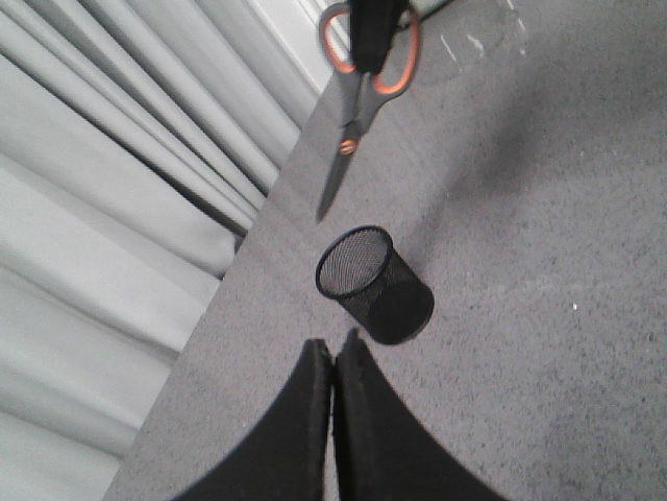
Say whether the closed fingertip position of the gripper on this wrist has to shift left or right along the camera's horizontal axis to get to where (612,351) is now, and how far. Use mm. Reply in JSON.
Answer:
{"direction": "right", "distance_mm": 215}

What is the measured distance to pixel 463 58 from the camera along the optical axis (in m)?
0.841

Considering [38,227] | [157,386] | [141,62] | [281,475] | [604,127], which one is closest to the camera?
[281,475]

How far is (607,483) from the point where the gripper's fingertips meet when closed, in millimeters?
323

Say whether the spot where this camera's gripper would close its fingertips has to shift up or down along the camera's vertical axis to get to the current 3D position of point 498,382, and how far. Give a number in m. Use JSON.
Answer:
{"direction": "down", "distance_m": 0.096}

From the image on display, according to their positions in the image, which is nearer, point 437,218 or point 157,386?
point 437,218

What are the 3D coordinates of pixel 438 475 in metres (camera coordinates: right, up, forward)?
(0.013, -0.031, 0.066)

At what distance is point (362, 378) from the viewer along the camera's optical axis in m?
0.093

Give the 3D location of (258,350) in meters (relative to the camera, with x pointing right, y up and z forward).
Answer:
(-0.096, -0.153, 0.654)

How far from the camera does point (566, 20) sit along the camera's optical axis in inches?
29.20

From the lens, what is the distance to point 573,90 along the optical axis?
2.071 feet

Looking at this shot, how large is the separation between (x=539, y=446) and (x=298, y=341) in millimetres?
308

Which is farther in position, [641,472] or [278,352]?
[278,352]

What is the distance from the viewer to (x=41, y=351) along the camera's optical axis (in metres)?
0.595

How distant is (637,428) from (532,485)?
0.273ft

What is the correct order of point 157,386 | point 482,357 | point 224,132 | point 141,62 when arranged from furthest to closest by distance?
point 224,132 → point 141,62 → point 157,386 → point 482,357

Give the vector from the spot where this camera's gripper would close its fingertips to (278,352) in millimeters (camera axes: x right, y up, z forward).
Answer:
(-68, -117, 514)

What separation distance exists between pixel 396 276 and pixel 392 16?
23.4 centimetres

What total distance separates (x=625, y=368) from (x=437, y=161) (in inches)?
14.82

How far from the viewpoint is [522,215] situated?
54.9cm

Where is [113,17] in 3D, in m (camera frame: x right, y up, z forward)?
(-0.318, 0.305, 0.746)

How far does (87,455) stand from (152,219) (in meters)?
0.330

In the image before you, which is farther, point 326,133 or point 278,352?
point 326,133

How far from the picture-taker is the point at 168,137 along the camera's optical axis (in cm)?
79.8

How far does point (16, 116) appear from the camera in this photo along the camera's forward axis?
0.656 meters

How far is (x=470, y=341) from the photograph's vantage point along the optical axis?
48.1 cm

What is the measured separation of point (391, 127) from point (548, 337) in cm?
47.5
